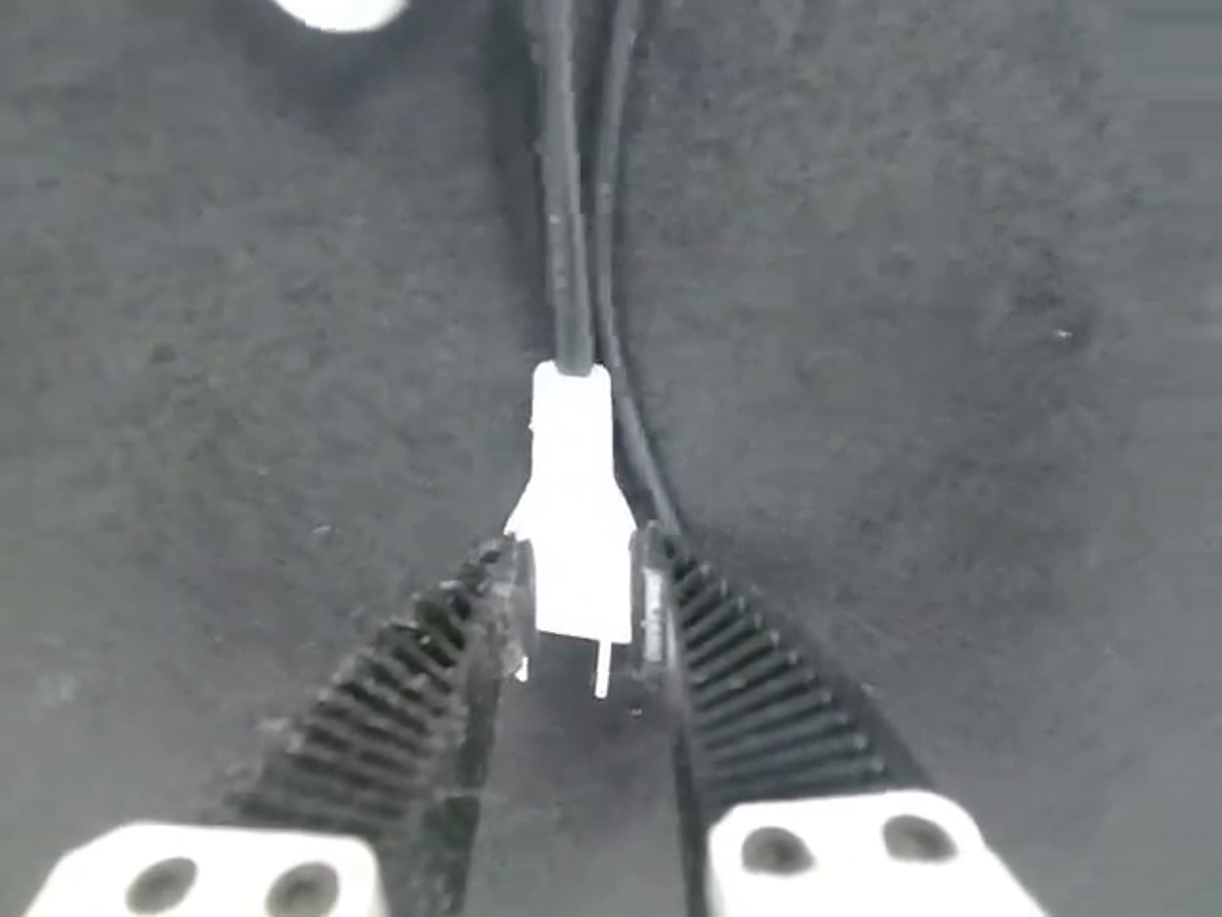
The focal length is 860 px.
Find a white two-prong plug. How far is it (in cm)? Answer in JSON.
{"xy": [575, 516], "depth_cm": 12.2}
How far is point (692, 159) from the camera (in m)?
0.11
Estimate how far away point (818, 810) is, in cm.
7.8
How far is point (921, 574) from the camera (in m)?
0.14
